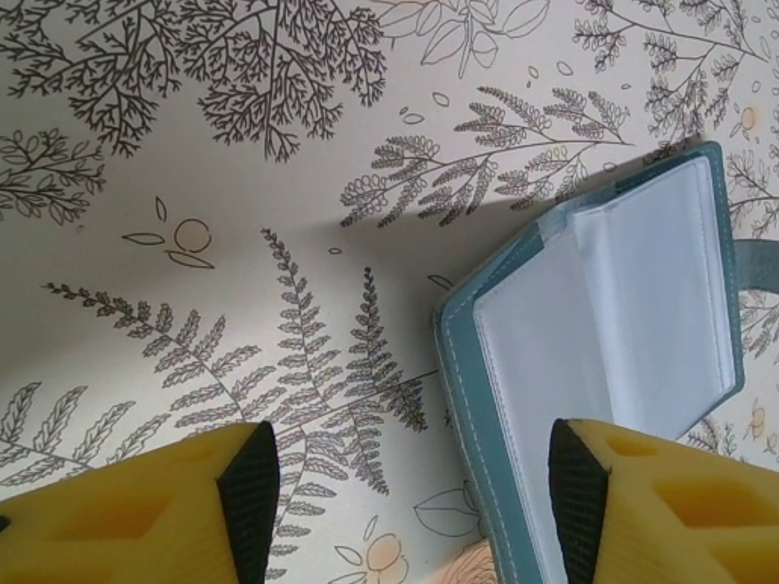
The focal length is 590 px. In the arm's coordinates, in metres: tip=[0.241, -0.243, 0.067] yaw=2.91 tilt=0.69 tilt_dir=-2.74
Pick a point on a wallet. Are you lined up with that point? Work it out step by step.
Wallet: at (601, 316)
Where the gripper would land, going straight down: (286, 366)
Offset right in the picture: about 0.098 m
Offset up in the picture: about 0.001 m
Picture right, in the arm's axes = (cos(yaw), sin(yaw)) = (cos(2.91), sin(2.91)) = (-0.973, 0.230)
Picture up, in the arm's axes = (-sin(yaw), cos(yaw)) = (-0.230, -0.973)
Move = offset right * picture right + offset up * picture up = 0.098 * (-0.973, 0.230) + 0.001 * (-0.230, -0.973) = (-0.096, 0.022) m
Target = tip + move = (0.241, -0.243) + (-0.096, 0.022) = (0.145, -0.221) m
Length of the move = sqrt((-0.096)^2 + 0.022^2) = 0.098 m
Lined up (within 0.02 m)? 0.098 >= 0.02, so no
